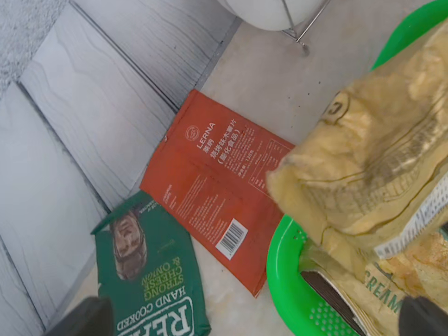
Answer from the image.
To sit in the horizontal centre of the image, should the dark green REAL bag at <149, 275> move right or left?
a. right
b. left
a
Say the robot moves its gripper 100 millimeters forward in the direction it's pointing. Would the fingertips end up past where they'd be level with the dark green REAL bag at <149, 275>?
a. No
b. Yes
a
